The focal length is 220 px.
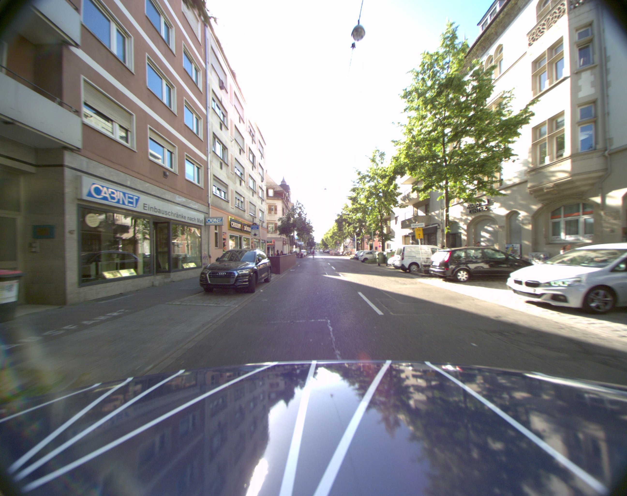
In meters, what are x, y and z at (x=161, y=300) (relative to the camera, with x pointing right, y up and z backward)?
(-5.06, -1.65, -7.29)

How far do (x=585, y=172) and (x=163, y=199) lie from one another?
61.6 feet

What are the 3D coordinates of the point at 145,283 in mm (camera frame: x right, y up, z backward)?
(-6600, -1277, -8574)

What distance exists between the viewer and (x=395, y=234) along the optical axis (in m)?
34.8

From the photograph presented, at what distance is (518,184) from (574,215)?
3.36 m

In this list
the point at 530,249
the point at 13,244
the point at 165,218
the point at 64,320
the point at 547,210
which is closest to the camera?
the point at 64,320

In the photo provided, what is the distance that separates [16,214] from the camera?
5713 millimetres

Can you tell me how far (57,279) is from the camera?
5794mm

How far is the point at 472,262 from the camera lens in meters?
9.79

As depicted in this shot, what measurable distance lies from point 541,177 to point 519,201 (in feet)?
7.45

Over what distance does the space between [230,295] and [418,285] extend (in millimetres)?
8366

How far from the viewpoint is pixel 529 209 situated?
12.8m

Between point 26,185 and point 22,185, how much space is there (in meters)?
0.11

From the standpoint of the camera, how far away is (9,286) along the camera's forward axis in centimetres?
453

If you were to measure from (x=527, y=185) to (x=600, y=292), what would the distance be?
11031 millimetres

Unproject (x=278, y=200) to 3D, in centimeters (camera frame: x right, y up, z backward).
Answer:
(-741, 1005, -4468)

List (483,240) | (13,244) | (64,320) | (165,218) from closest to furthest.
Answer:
(64,320) → (13,244) → (165,218) → (483,240)

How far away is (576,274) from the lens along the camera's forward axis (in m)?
5.35

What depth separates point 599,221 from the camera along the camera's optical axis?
984cm

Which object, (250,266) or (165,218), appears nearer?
(250,266)

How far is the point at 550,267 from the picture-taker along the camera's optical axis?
6.35 meters

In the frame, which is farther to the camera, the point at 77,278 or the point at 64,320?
the point at 77,278

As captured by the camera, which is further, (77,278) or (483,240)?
(483,240)
